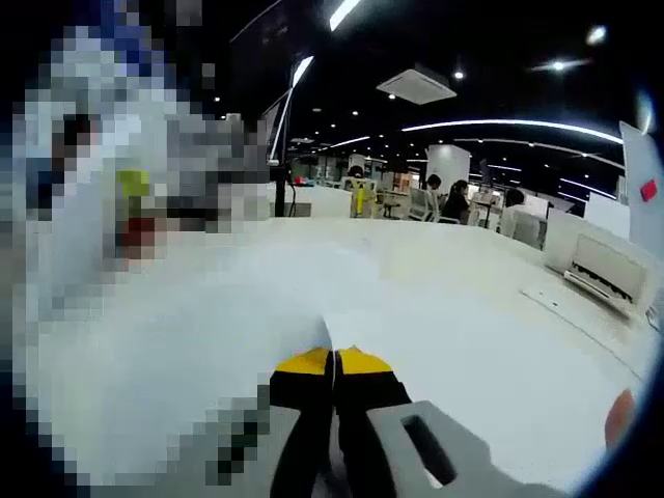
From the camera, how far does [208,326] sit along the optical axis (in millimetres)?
127

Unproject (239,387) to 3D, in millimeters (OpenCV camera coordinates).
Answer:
(-48, 69, 88)

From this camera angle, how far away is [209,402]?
7.4cm

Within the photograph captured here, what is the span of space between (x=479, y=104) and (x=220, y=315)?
4.456m

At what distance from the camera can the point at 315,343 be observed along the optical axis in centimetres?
12.9

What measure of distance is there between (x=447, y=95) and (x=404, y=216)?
2.448m

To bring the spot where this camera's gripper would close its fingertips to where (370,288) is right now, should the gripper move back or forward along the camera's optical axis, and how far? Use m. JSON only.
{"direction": "forward", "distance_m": 0.082}

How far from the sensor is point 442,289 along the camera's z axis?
0.218m

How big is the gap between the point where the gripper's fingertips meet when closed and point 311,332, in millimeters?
28

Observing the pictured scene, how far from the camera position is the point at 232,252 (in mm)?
264

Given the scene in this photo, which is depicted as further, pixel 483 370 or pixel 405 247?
pixel 405 247

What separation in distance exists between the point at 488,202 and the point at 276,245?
11.861 ft

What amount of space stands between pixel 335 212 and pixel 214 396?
1.993 m

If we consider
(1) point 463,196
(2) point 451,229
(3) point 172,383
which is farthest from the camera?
(1) point 463,196

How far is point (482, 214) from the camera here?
3018 mm

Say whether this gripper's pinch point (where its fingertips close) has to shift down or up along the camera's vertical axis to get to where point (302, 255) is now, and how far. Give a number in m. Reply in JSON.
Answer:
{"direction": "up", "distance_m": 0.050}

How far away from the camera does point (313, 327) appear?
14.6 cm

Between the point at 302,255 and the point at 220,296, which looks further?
the point at 302,255

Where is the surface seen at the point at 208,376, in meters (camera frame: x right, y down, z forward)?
(-0.067, 0.066, 0.089)

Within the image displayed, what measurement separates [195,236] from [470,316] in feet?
1.299

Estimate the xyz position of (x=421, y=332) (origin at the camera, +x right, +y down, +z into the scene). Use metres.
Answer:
(0.067, 0.061, 0.146)

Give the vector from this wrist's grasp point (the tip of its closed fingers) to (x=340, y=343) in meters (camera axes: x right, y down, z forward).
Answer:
(-0.006, 0.004, 0.003)

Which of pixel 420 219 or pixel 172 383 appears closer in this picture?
pixel 172 383

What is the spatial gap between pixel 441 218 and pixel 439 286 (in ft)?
9.400

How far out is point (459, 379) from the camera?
10.0cm

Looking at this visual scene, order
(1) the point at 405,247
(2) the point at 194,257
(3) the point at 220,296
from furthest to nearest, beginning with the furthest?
1. (1) the point at 405,247
2. (2) the point at 194,257
3. (3) the point at 220,296

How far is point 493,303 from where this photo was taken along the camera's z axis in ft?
0.622
